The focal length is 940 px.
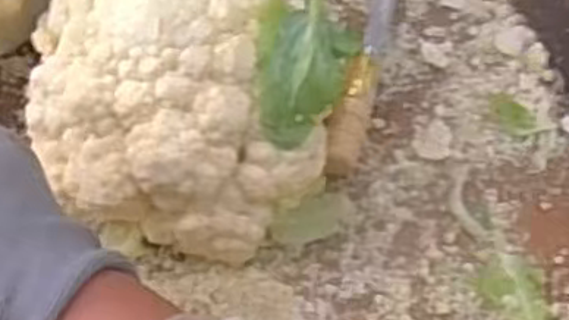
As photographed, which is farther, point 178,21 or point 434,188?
point 434,188

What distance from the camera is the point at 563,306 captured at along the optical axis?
1.764 feet

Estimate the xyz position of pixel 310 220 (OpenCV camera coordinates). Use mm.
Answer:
(15, 36, 558)

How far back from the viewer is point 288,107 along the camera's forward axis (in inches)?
19.46

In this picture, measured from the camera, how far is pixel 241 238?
0.519m

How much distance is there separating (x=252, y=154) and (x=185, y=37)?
0.237ft

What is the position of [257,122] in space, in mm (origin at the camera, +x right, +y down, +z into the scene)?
(-14, -20, 495)

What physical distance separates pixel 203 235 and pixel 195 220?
0.011 meters

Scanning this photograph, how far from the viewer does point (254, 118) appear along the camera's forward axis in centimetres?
49.4

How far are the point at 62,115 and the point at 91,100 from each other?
0.022 metres

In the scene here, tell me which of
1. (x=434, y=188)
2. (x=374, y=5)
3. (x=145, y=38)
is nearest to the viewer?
(x=145, y=38)

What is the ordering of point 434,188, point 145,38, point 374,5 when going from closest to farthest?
point 145,38 < point 434,188 < point 374,5

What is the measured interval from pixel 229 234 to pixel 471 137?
0.582 ft

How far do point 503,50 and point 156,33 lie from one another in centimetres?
26.1

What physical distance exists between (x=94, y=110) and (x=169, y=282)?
0.361ft

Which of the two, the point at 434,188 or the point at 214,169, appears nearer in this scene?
the point at 214,169

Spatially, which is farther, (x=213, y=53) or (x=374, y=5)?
(x=374, y=5)

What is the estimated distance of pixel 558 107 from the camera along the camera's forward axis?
0.602 metres

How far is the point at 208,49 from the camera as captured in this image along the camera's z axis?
0.482m

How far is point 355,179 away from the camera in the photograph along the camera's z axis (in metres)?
0.576

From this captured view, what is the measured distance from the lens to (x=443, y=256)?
0.551 metres

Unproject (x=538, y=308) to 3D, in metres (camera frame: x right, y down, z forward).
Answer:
(0.144, 0.084, 0.532)

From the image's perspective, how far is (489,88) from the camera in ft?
2.010
